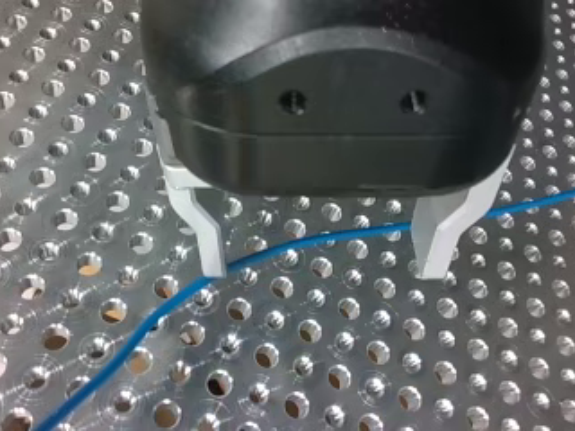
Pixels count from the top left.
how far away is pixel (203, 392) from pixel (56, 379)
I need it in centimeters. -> 4.7 cm
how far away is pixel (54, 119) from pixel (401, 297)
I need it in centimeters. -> 15.9 cm
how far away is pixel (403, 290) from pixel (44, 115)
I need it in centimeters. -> 16.5 cm
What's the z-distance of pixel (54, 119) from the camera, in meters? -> 0.223 m
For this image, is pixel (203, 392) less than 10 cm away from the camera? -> no
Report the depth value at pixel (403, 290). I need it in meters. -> 0.228 m
